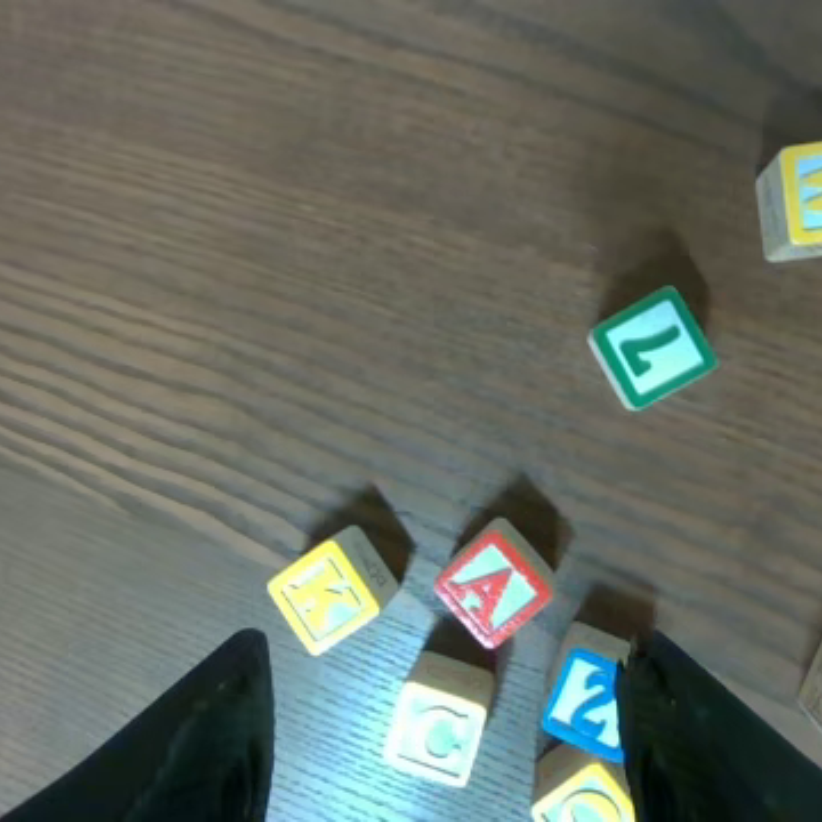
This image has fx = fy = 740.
To reach the wooden cube at (430,750), how far do I go left or right, up or down, forward or back? Reply in plain English. It's 0.2 centimetres to the left, 13.7 centimetres down and 10.0 centimetres forward.
Please estimate the fingertips' distance from the yellow-faced cube at (334,585). Reply in plain English. The gap is 16.1 centimetres.
